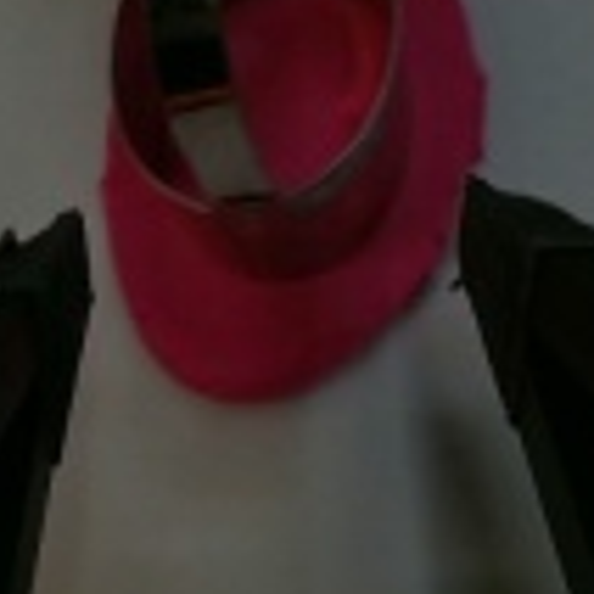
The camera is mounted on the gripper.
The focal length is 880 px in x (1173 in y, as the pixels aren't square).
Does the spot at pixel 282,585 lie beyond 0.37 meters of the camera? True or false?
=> False.
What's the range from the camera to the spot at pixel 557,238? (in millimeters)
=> 121 millimeters.
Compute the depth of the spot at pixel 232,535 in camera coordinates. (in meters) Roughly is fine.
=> 0.19 meters.
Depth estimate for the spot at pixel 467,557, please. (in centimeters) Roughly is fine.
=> 18 centimeters.
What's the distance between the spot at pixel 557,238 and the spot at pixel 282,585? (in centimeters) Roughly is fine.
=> 9 centimeters.
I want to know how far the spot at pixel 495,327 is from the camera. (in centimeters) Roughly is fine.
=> 14 centimeters.
